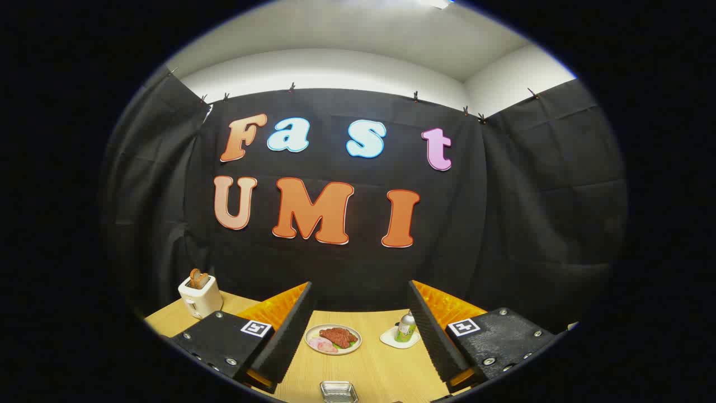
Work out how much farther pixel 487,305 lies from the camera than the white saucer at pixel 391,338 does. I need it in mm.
about 178 millimetres
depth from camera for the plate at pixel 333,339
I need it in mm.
about 476 millimetres
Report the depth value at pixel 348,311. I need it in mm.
about 837 millimetres
